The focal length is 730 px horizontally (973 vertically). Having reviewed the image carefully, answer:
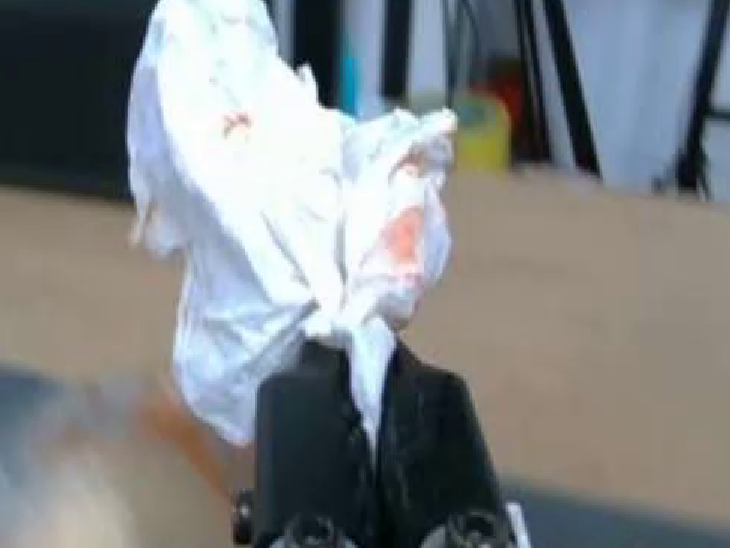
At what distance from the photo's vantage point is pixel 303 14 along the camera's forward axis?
642 mm

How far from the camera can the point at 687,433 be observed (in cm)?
30.6

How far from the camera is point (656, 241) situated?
44.5cm

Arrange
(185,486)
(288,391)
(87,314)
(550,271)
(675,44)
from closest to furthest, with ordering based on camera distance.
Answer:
(288,391) → (185,486) → (87,314) → (550,271) → (675,44)

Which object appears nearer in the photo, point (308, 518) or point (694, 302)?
point (308, 518)

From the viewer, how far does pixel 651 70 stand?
257.2 centimetres

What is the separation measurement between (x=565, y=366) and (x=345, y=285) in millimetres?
232

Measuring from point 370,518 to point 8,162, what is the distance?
1.345 feet

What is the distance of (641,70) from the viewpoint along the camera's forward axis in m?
2.58

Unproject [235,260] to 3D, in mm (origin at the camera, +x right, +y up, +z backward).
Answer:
(-23, 2, -126)

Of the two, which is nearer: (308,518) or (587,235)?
(308,518)

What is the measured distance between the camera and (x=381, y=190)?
0.440 feet

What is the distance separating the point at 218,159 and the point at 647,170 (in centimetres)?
271.1

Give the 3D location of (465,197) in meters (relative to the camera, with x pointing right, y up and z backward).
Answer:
(0.062, 0.036, -0.483)

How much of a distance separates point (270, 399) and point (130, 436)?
0.309 feet

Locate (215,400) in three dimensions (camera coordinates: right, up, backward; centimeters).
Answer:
(-2.7, -1.7, -12.8)

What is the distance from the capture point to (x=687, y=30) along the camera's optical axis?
8.244 ft

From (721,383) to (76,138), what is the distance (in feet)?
1.15

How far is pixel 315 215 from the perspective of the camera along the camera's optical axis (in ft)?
0.42

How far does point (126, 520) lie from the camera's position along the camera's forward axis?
16.5cm

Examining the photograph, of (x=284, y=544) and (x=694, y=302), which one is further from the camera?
(x=694, y=302)

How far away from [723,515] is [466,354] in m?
0.11

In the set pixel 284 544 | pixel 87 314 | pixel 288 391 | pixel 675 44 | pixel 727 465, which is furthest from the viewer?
pixel 675 44
